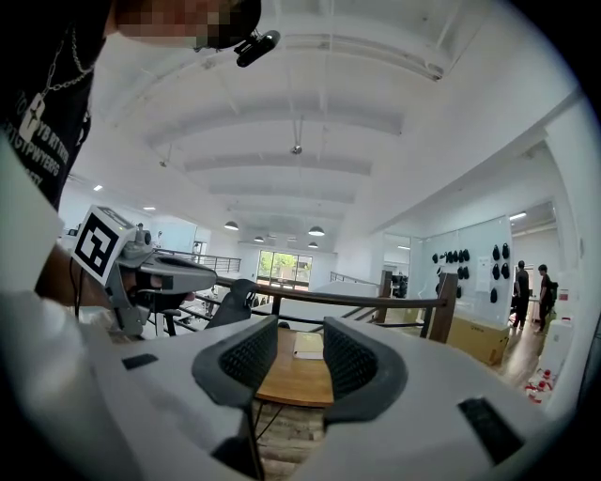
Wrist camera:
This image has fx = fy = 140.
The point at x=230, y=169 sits 366.7 centimeters from the camera.
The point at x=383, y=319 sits 219.9 centimeters from the camera.
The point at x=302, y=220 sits 568.9 centimeters from the camera.
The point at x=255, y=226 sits 581.6 centimeters from the camera.
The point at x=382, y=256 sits 337.5 centimeters from the camera.
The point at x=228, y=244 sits 562.0 centimeters from the camera.
